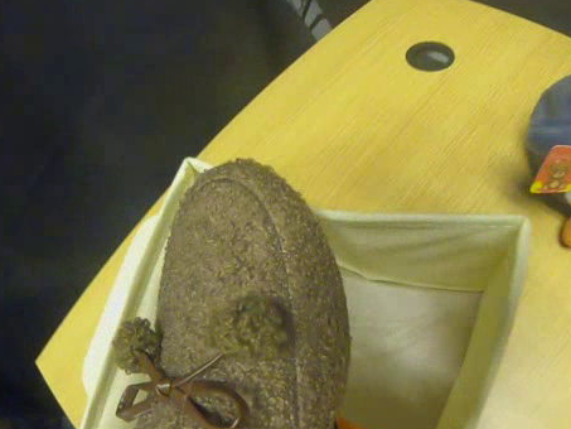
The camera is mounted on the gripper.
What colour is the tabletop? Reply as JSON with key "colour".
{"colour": "light wood yellow"}
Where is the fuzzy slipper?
The fuzzy slipper is in or just above the pale fabric bin.
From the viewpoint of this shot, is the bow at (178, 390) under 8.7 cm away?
no
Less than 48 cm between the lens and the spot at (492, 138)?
yes
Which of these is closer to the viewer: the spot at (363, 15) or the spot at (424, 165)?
the spot at (424, 165)
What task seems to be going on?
A slipper seems to be being put into or taken out of a storage bin.
